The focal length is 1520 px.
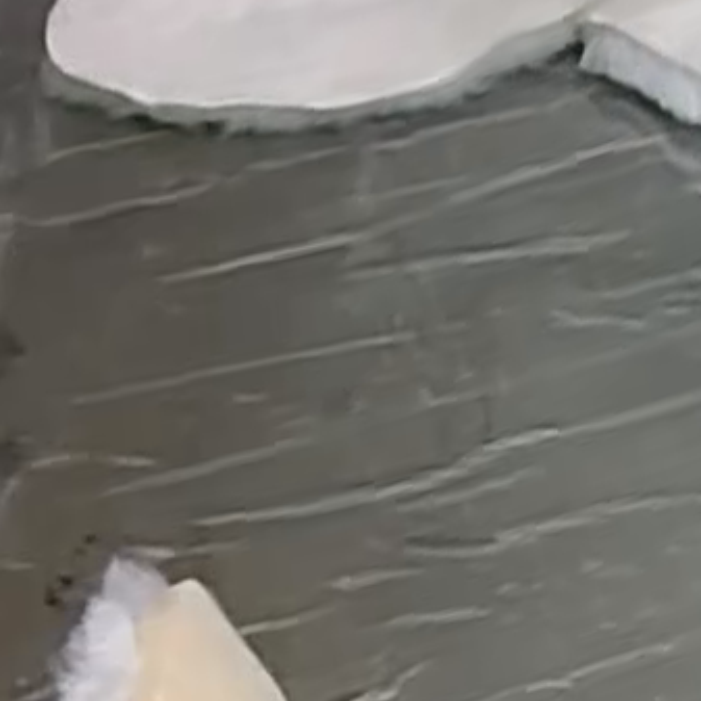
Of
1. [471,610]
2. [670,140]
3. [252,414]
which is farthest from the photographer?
[670,140]

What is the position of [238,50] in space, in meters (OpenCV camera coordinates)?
(-0.038, -0.101, 0.517)

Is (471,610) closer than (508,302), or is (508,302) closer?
(471,610)

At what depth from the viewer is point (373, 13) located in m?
0.526

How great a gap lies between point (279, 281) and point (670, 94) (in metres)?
0.146

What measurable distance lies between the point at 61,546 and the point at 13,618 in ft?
0.081

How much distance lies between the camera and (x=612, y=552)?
41.4 cm

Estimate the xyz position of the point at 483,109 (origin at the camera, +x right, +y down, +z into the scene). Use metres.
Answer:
(0.045, -0.081, 0.517)

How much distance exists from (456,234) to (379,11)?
0.302 feet

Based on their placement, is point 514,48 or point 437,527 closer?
point 437,527

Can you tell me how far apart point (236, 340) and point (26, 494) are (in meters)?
0.080

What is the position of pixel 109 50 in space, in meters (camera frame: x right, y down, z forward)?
(-0.081, -0.100, 0.510)

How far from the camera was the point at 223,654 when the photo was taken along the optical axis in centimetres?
34.5

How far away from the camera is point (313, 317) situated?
0.467 meters

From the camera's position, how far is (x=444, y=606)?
1.316 feet

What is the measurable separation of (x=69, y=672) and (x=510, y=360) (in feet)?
0.616

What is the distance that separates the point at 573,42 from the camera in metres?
0.520

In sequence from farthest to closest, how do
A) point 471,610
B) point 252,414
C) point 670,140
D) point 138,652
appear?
point 670,140 → point 252,414 → point 471,610 → point 138,652

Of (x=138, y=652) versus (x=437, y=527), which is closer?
(x=138, y=652)

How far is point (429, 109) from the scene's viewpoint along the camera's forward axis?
515 millimetres

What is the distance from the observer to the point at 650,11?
20.61 inches

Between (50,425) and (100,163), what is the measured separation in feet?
0.356

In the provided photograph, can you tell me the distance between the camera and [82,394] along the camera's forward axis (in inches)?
17.48
